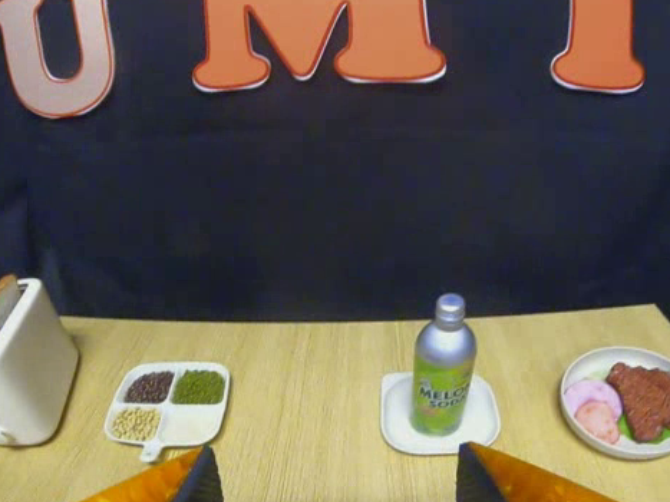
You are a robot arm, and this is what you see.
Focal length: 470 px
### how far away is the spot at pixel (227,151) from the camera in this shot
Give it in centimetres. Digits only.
67.6

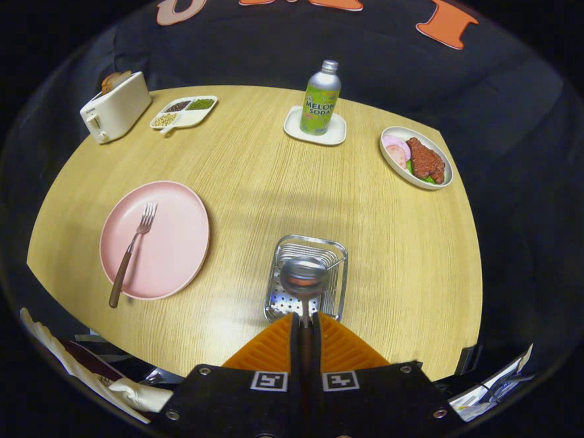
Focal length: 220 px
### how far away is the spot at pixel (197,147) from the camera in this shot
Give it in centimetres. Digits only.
38.2

